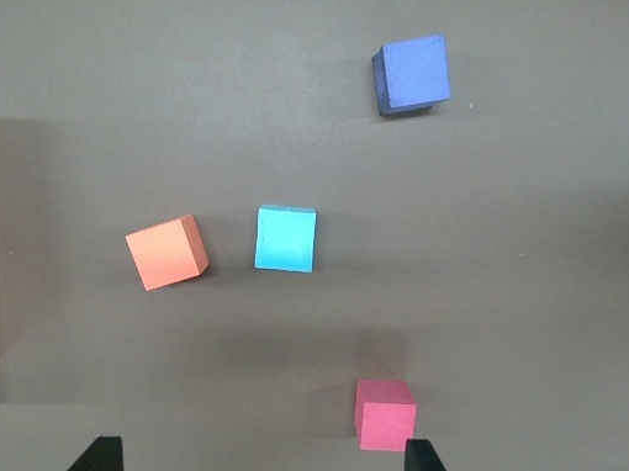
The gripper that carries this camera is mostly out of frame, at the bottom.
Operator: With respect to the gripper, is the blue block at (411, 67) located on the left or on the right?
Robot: right
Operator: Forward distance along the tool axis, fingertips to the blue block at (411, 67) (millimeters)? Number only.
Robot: 307
